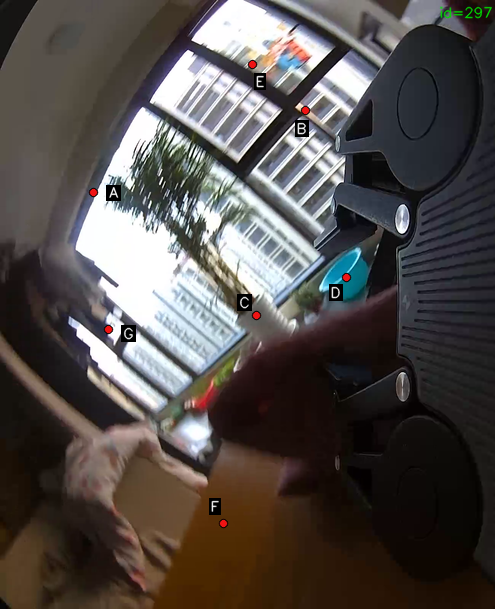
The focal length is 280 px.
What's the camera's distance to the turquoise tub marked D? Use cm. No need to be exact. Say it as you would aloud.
one hundred sixty-nine centimetres
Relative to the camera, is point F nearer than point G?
yes
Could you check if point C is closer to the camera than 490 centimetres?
yes
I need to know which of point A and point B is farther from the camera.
point A
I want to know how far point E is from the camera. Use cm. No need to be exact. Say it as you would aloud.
one hundred fifty-three centimetres
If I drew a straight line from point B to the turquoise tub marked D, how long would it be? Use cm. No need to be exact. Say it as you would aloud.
one hundred twenty-five centimetres
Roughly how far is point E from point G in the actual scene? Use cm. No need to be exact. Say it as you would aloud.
two hundred seventy-two centimetres
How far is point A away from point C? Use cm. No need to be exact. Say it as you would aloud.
one hundred eighty-four centimetres
